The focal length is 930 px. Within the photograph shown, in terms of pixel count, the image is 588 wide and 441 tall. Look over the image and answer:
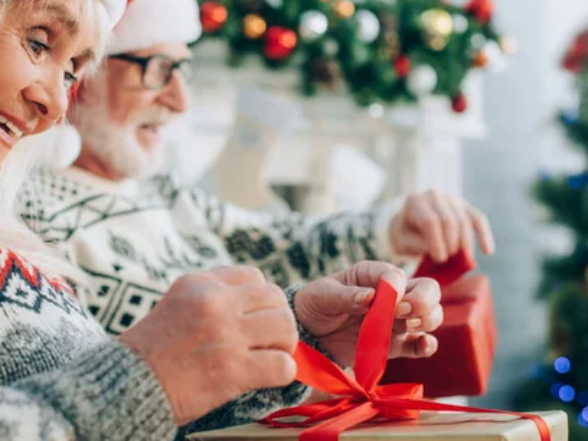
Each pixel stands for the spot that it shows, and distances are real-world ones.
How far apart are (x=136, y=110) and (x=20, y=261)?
906 millimetres

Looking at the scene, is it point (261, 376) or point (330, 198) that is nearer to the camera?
point (261, 376)

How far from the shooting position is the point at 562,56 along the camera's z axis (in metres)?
3.56

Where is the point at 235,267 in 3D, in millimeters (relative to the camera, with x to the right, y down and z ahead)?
(-47, 38, 751)

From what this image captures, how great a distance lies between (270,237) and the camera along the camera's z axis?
5.84 ft

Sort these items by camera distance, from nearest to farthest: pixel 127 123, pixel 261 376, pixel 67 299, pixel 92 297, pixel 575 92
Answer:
pixel 261 376
pixel 67 299
pixel 92 297
pixel 127 123
pixel 575 92

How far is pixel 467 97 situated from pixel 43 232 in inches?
81.1

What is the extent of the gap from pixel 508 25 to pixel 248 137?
2.10 m

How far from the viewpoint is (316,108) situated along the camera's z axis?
2.94 meters

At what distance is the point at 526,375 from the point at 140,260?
9.39ft

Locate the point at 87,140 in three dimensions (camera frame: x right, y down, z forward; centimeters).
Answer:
(-37, -14, 164)

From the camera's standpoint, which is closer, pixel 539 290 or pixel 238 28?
pixel 238 28

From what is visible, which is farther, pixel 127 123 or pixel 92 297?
pixel 127 123

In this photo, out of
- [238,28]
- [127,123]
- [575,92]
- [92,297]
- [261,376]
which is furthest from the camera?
[575,92]

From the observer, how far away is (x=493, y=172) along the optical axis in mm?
4196

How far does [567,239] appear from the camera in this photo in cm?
429

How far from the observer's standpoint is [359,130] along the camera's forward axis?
123 inches

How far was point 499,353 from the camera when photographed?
4.18 m

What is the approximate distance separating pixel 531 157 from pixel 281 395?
3.46 meters

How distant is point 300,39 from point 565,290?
144 centimetres

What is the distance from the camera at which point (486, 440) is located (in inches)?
28.5

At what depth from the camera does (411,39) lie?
9.26ft

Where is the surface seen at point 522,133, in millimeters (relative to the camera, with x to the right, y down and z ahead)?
(1031, -394, 4227)
